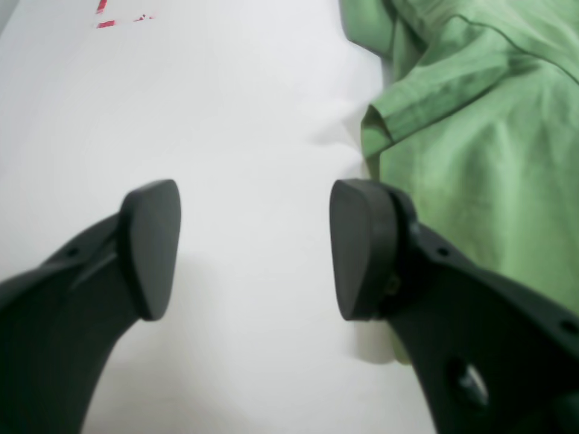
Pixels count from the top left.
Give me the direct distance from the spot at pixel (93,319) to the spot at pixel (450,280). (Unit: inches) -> 3.1
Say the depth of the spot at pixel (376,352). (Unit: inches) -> 6.1
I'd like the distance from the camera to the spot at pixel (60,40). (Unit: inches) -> 12.0
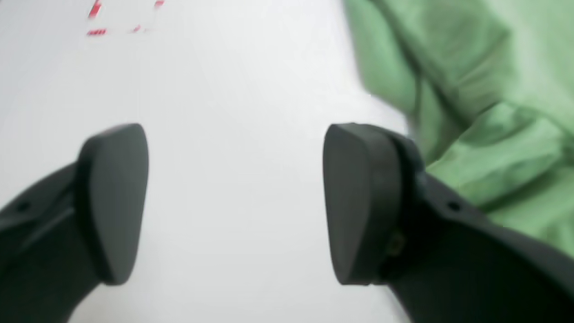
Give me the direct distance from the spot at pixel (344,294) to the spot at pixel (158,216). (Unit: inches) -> 4.4
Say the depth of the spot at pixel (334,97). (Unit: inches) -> 9.2
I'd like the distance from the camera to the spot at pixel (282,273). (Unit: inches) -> 7.4
